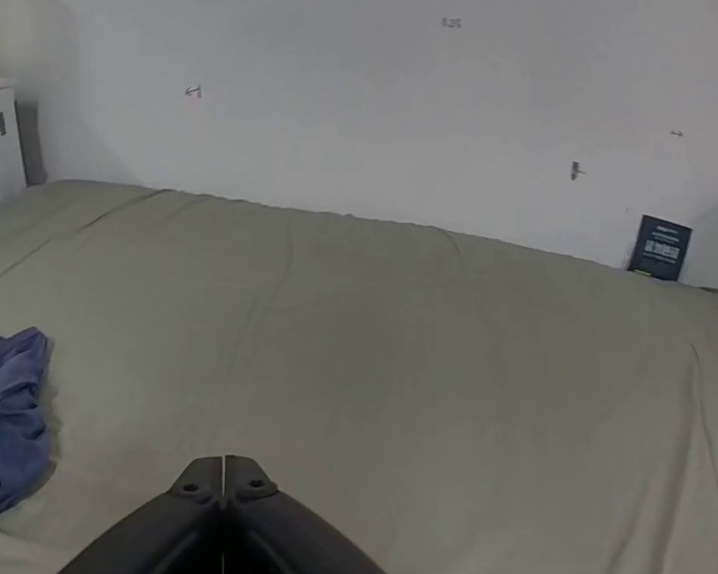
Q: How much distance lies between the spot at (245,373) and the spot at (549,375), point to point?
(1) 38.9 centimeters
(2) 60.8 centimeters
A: 1
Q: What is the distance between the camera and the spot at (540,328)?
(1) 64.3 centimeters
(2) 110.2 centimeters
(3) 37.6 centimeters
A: 1
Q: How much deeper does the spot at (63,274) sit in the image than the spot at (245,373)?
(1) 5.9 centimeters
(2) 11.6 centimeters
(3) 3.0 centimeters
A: 2
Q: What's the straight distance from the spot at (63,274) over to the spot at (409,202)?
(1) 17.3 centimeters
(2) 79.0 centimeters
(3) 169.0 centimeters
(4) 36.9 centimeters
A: 2
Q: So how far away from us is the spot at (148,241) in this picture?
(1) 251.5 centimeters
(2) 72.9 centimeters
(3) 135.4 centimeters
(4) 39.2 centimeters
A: 2
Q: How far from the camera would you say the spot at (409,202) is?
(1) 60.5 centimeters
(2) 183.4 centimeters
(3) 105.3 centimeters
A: 3
